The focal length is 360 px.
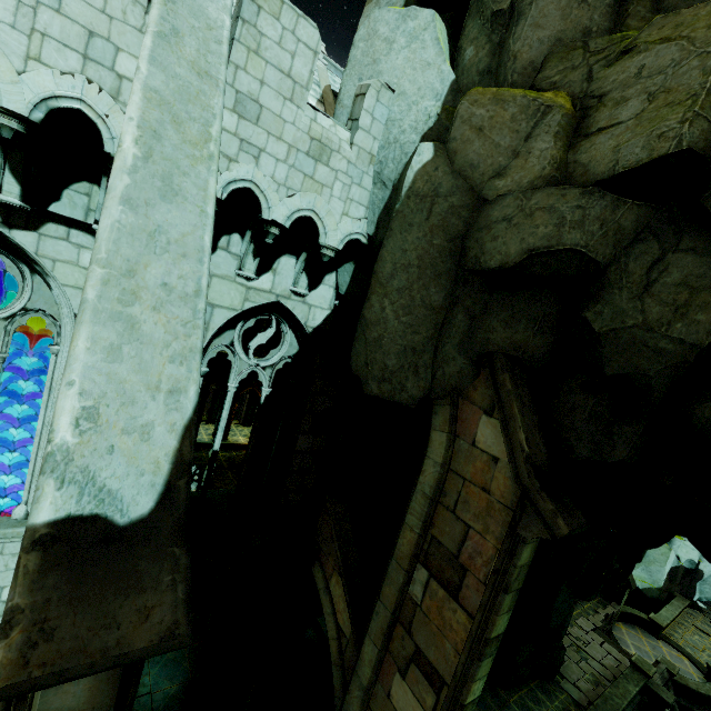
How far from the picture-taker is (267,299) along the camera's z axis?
7.74 meters

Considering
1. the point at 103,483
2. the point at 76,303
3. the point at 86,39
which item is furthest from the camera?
the point at 76,303

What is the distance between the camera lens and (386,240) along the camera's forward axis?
22.8ft

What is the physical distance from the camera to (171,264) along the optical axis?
3.10 metres

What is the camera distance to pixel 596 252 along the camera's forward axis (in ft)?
16.5

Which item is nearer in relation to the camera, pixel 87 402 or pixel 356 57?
pixel 87 402

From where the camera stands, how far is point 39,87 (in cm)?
451

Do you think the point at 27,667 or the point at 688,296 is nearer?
the point at 27,667

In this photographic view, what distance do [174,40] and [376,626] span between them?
10.2 meters

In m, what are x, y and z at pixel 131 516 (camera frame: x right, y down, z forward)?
(-1.46, 1.05, 2.32)

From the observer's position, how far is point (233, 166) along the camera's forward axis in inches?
233

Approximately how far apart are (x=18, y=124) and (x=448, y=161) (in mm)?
6295

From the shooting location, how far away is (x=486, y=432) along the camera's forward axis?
20.8ft

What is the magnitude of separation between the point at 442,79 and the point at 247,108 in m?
3.89

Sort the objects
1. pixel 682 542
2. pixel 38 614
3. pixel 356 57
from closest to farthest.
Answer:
1. pixel 38 614
2. pixel 356 57
3. pixel 682 542

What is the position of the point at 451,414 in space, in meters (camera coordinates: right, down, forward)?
(1.87, 1.16, 6.93)

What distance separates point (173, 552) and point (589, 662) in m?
24.5

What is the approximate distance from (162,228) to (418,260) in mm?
4694

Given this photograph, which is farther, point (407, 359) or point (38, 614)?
point (407, 359)

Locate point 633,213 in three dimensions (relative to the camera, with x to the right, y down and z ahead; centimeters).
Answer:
(387, -197, 494)

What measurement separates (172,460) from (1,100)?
17.2ft

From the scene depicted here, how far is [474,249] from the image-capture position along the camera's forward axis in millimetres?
6145

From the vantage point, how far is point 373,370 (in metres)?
7.39
